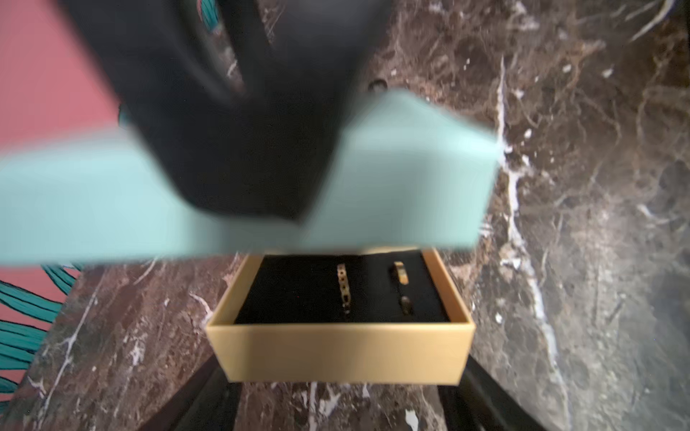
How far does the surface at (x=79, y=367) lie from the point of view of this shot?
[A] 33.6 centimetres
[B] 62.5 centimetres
A
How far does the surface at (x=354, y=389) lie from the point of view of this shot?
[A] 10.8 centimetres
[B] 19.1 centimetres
B
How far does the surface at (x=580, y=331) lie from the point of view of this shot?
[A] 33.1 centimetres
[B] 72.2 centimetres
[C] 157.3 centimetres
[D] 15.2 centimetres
D
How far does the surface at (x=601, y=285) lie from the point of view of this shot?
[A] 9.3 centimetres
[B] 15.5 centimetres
B
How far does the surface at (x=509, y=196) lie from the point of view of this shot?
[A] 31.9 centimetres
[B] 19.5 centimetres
B
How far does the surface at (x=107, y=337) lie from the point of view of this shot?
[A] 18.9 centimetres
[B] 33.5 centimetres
B
